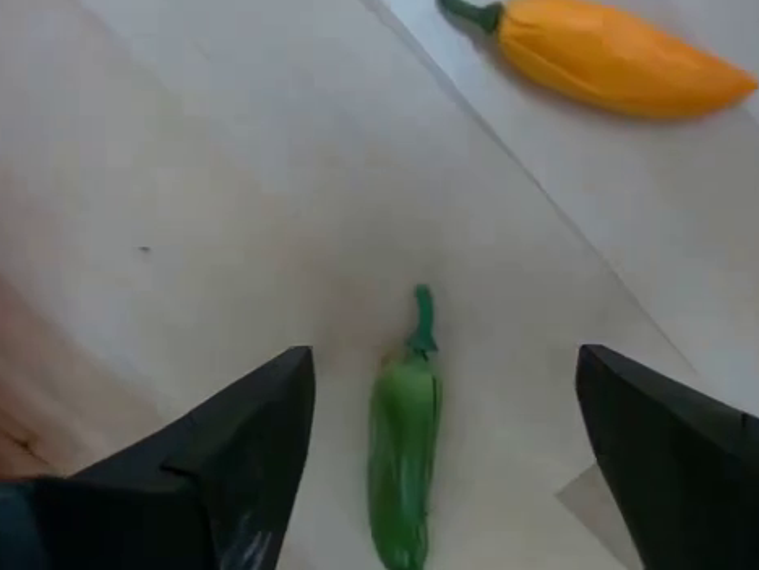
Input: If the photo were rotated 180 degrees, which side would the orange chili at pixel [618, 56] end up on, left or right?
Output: left
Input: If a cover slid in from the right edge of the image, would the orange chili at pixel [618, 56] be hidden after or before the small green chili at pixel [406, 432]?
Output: before
